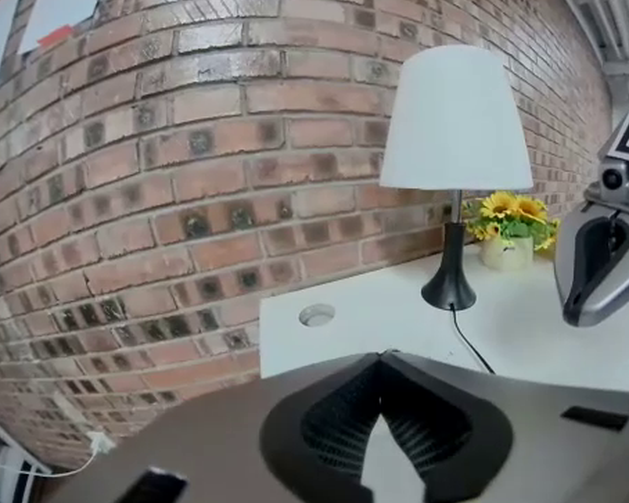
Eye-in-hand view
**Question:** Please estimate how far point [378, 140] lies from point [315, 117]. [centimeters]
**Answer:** The straight-line distance between point [378, 140] and point [315, 117] is 12.8 cm.

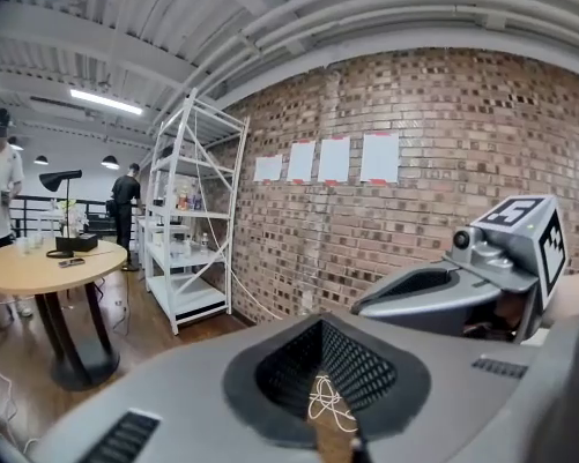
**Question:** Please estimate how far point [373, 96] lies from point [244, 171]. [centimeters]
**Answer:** The straight-line distance between point [373, 96] and point [244, 171] is 123.5 cm.

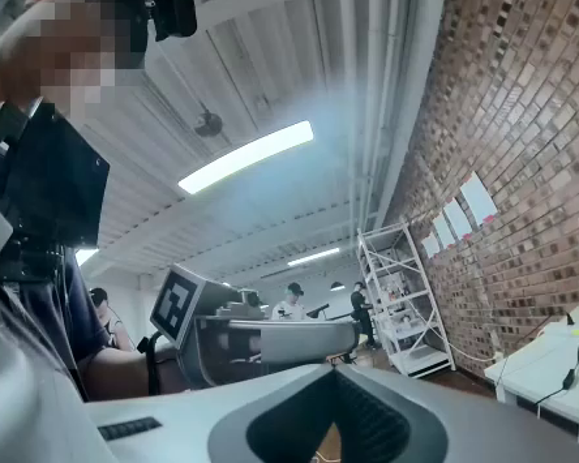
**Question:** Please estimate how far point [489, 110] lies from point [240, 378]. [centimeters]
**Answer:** The straight-line distance between point [489, 110] and point [240, 378] is 136.1 cm.

